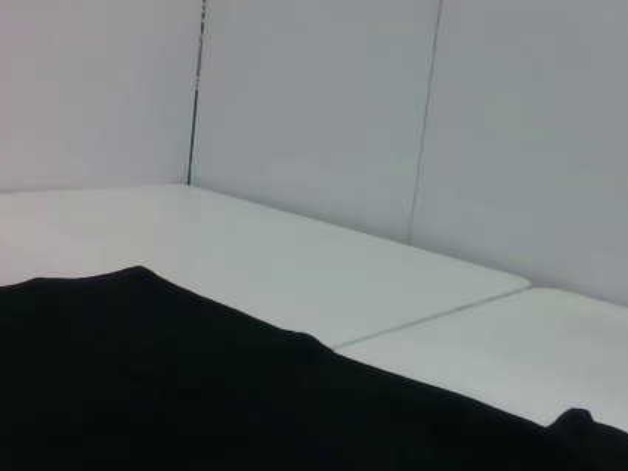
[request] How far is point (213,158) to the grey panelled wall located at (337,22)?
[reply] 28 centimeters
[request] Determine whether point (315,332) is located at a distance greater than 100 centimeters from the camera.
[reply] no
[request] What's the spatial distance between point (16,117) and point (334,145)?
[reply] 39 centimeters
